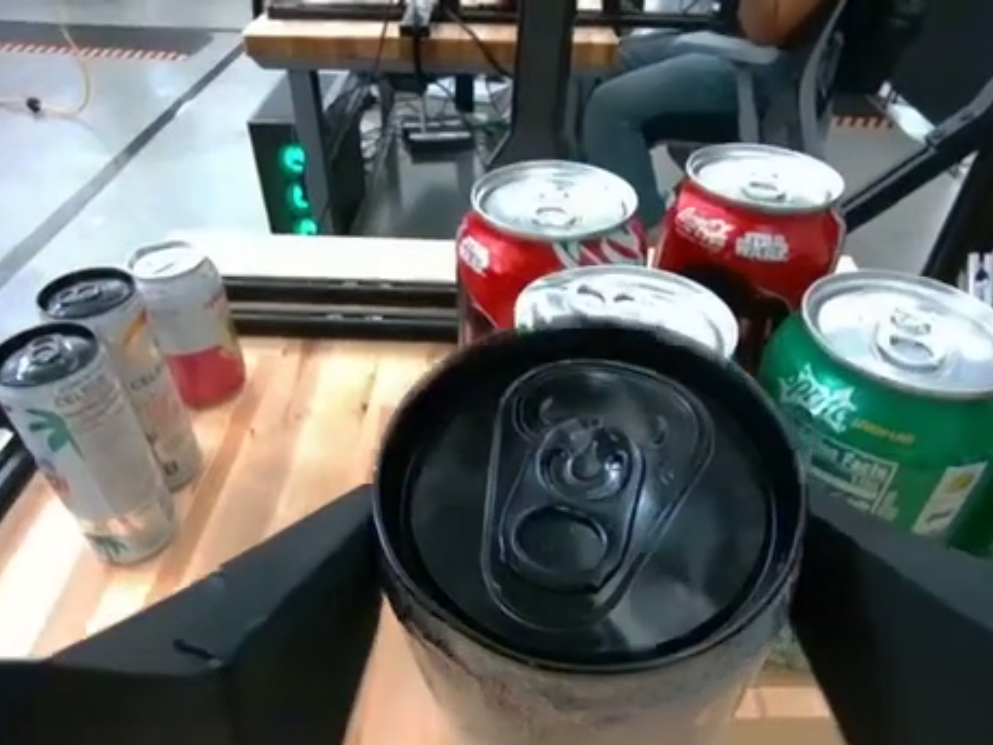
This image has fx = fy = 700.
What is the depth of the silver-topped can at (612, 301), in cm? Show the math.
Actual span: about 5.3 cm
Endpoints: (527, 289), (732, 319)
Span in the image = sqrt((732 - 527)^2 + (319 - 289)^2) = 207 px
Depth = focal length * actual span / span in the image = 700 * 5.3 / 207 = 17.9 cm
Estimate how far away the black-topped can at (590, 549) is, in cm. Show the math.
Actual span: about 5.2 cm
Endpoints: (381, 549), (799, 549)
Span in the image = 799 - 381 = 418 px
Depth = focal length * actual span / span in the image = 700 * 5.2 / 418 = 8.7 cm
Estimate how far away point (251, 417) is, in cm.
56.5
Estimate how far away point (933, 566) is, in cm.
7.5
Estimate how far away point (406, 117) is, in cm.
260.4
